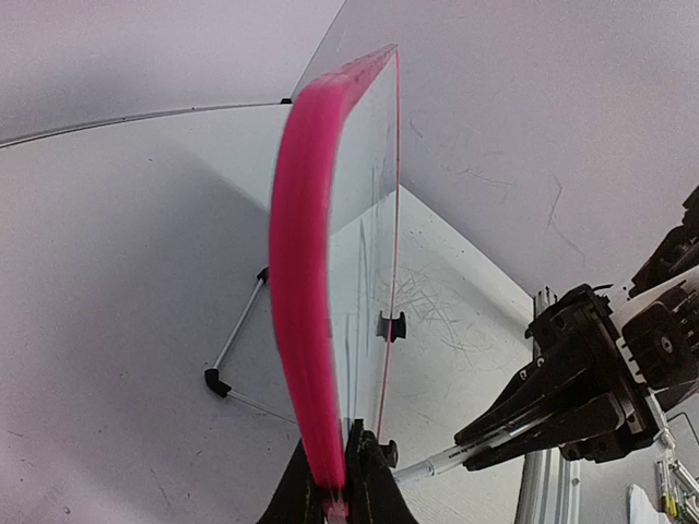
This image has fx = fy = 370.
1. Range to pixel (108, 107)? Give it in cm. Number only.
44.6
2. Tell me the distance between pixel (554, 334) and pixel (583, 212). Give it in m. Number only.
0.613
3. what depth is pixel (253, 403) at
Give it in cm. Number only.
28.0
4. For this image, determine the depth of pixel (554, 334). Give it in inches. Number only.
7.4
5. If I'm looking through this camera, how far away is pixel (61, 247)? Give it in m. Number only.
0.275
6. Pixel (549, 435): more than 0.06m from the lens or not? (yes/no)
yes
